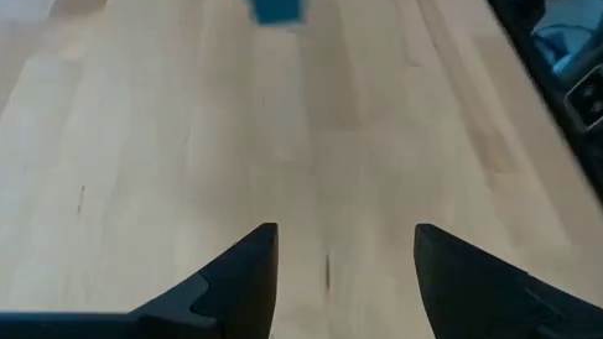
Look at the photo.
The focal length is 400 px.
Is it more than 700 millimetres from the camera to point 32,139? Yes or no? no
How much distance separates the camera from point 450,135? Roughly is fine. 338 millimetres
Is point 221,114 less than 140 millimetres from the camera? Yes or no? no
